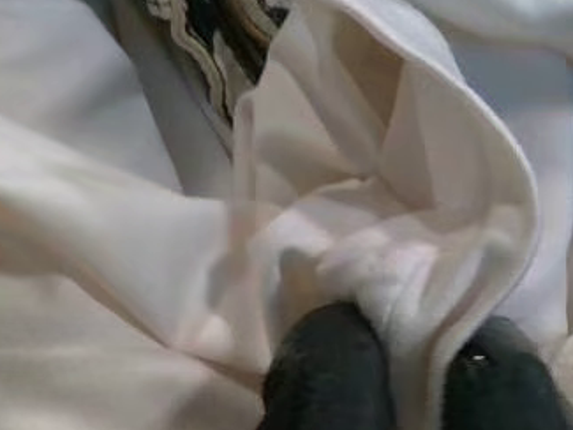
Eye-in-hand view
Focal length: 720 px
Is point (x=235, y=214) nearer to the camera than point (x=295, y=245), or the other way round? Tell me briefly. Point (x=295, y=245).
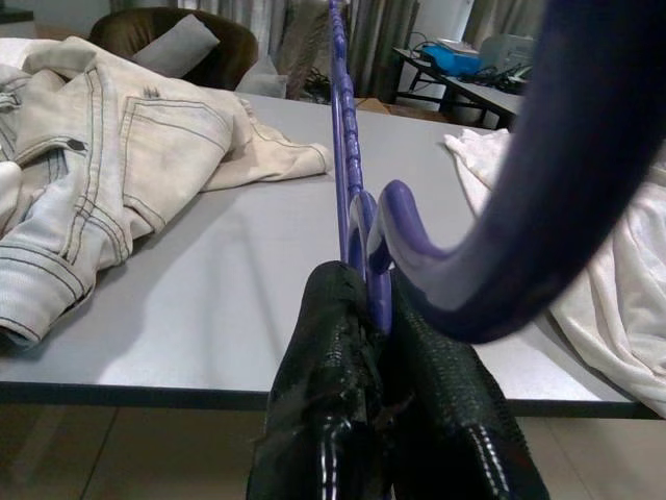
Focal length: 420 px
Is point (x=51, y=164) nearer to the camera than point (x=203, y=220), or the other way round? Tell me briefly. Point (x=51, y=164).
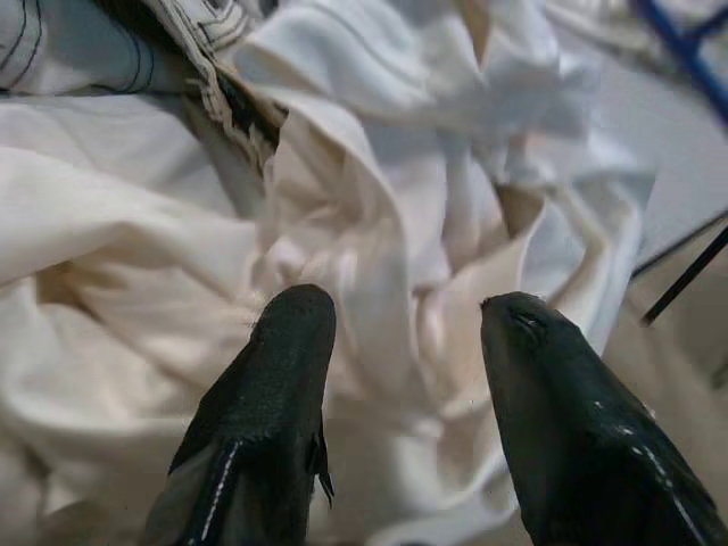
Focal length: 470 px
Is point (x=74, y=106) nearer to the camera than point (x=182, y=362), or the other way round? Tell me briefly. Point (x=182, y=362).
